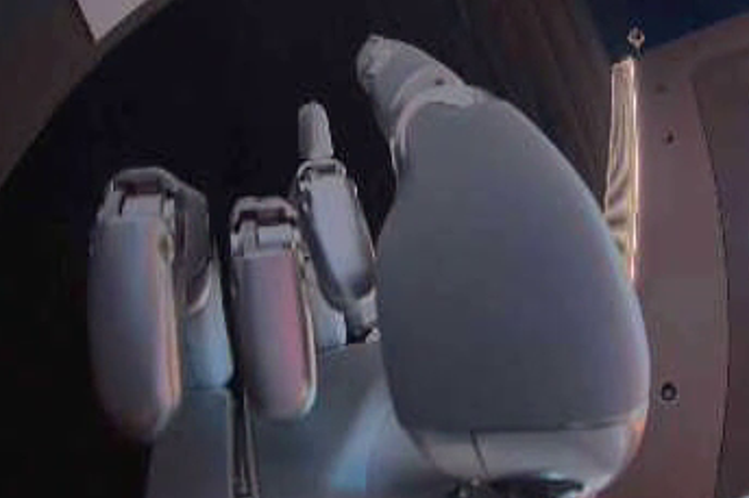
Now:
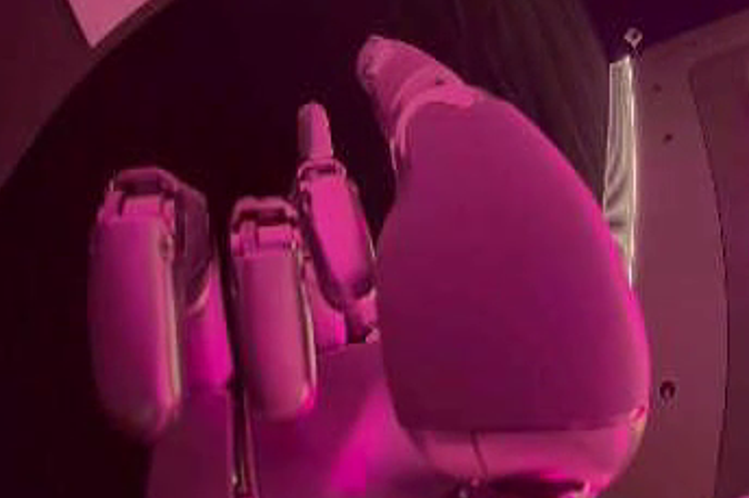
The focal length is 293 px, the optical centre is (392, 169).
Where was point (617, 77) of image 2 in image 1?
[619, 77]
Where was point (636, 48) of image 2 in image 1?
[639, 49]
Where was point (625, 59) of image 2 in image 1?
[628, 60]
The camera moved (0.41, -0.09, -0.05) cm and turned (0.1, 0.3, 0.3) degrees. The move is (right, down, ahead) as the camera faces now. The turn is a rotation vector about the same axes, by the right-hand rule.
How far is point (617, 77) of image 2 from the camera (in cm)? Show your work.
Same point in image 1: (619, 77)
Lens distortion: too large to triangulate
Depth by eye ~ 212.2 cm
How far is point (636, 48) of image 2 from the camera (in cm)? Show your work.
Same point in image 1: (639, 49)
Lens distortion: too large to triangulate
Depth by eye ~ 213.7 cm
